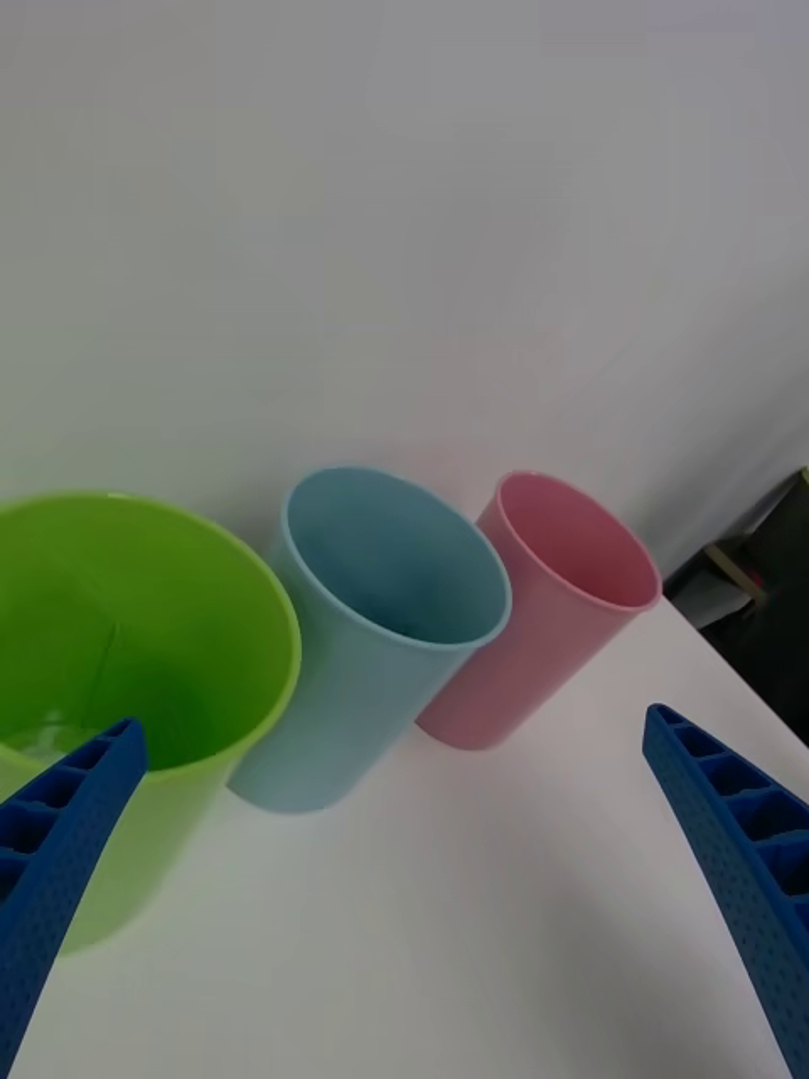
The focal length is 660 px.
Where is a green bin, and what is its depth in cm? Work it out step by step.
Pixel: (88, 612)
Opposite edges: (150, 501), (150, 894)
Span in pixels = 894 − 501 = 393 px
Physical span ≈ 23.2 cm
Distance = focal length × physical span / span in pixels = 660 × 23.2 / 393 = 39.0 cm
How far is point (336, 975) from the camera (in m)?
0.44
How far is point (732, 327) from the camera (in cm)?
82.9
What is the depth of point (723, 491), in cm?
126.0
